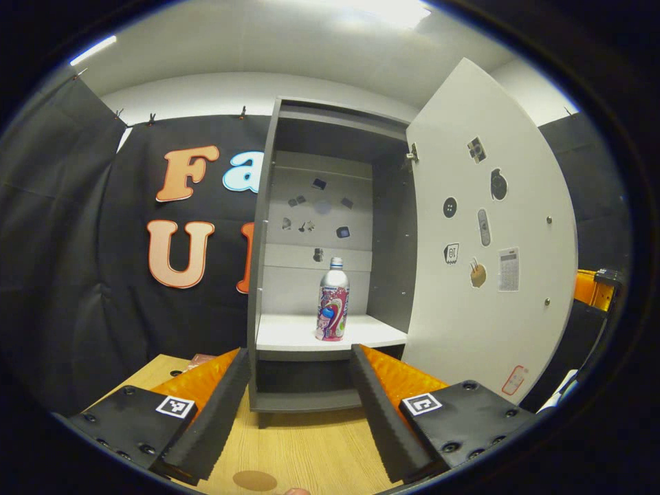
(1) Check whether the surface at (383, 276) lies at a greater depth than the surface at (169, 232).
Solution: No.
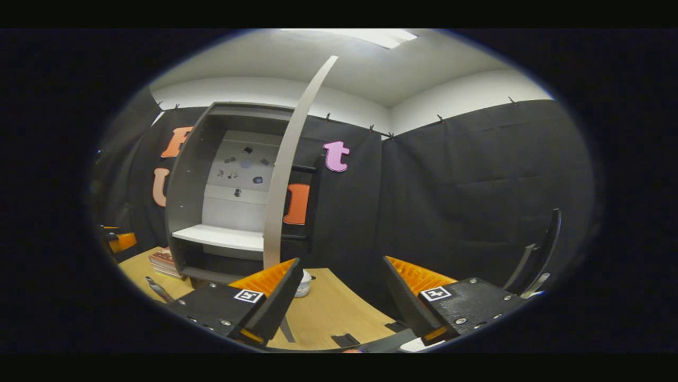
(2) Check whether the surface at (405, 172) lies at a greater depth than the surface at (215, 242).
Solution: Yes.
